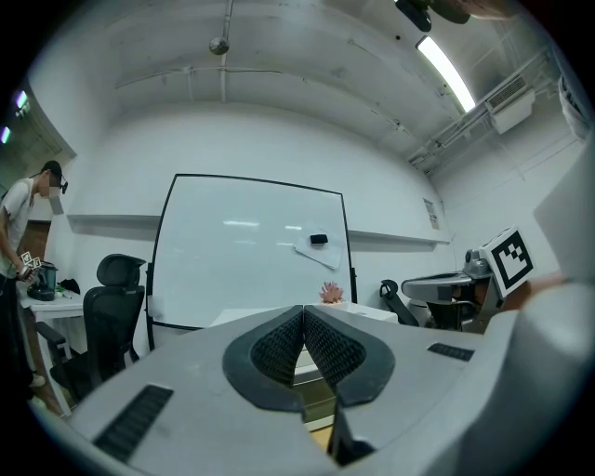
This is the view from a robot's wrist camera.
Q: Tell me the distance from the viewpoint to the spot at (332,292). Measure in m.
A: 0.27 meters
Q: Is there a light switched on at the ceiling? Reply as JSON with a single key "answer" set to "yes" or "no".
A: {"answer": "yes"}
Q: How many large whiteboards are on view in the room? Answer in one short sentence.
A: There is one large whiteboard.
Q: If you measured from the camera, how much farther would the point at (402,168) be than the point at (404,243) (m)?
A: 0.34 meters
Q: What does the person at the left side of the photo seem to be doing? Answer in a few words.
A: Handling equipment at a white table
